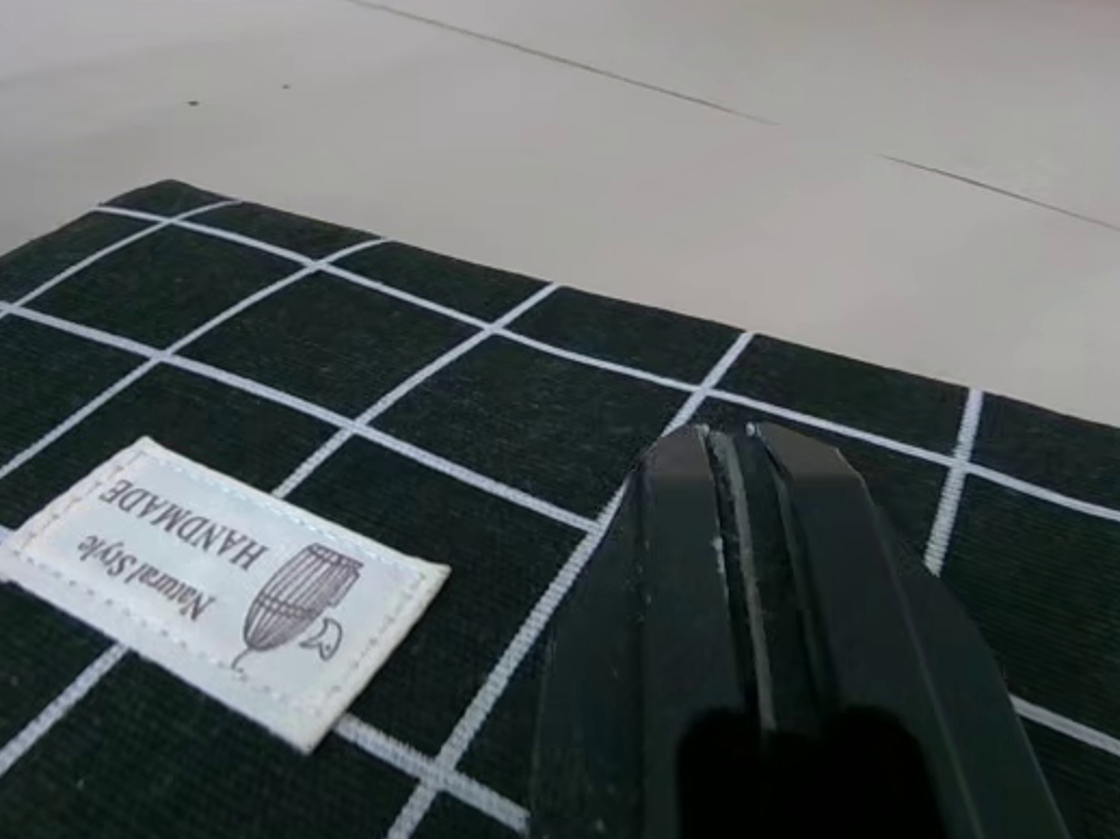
Say the depth of the white label @ column 217, row 584. Measure in centimeters. Round it.
=> Around 10 centimeters.
Would the white label @ column 217, row 584 make it through a 1.3 centimeters-wide passage? Yes or no?
=> no
